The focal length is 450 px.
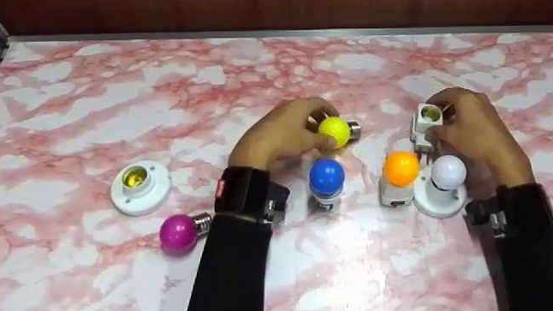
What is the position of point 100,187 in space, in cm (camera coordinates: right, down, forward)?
(-23.0, 3.9, 66.3)

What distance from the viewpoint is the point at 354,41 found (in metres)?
0.76

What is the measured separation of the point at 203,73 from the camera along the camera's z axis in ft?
2.47

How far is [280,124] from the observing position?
0.55m

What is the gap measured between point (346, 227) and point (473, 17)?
47.9 centimetres

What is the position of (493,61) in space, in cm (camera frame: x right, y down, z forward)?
(37.1, -16.0, 71.5)

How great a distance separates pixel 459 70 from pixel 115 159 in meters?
0.55

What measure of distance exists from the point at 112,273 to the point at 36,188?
168 millimetres

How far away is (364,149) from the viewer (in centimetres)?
65.0

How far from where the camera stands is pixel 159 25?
830 millimetres

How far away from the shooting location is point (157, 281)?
590 millimetres

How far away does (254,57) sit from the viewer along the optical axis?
0.76 metres

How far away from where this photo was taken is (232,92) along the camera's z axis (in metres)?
0.72

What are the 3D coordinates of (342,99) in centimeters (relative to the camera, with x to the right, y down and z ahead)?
(10.4, -8.8, 70.1)

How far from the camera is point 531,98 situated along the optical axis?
66.8 centimetres

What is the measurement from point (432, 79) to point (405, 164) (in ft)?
0.76

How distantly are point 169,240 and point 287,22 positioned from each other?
1.407 ft
